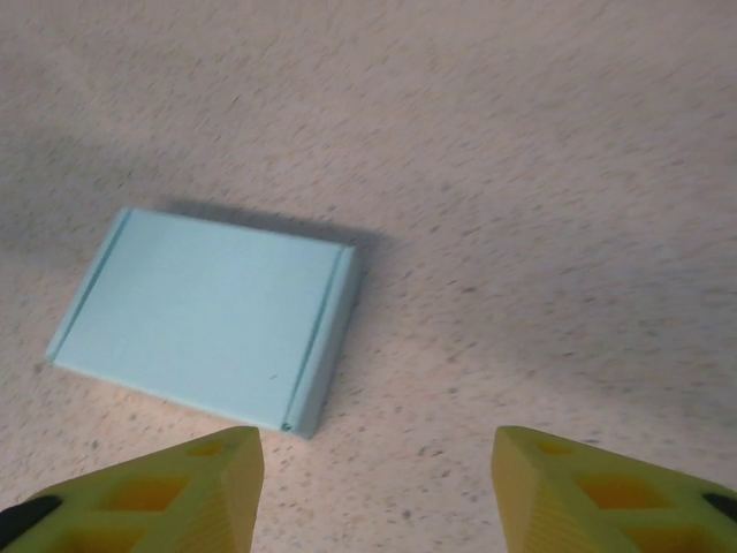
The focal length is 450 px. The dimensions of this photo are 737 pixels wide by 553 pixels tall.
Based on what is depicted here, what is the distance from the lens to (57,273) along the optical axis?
1.061 feet

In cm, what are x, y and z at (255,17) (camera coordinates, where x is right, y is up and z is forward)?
(-10.4, 23.7, 40.2)

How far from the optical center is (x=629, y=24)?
13.19 inches

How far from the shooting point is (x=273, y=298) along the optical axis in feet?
0.79

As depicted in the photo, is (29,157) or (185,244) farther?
(29,157)

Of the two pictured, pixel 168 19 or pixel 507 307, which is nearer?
pixel 507 307

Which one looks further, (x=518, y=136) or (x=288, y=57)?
(x=288, y=57)

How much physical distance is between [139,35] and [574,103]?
1.272 ft

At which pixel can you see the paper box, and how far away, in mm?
(207, 317), 242 mm

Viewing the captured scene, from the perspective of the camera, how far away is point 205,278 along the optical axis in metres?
0.25

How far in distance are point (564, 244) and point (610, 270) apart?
30mm

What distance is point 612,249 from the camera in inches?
10.59

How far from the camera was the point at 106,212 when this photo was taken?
33.9 cm

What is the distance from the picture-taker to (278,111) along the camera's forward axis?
1.158 ft

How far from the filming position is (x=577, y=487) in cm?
6.5

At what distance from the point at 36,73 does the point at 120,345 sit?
1.109 ft

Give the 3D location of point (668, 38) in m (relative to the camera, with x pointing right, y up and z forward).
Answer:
(0.217, 0.176, 0.325)

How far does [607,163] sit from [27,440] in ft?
1.34
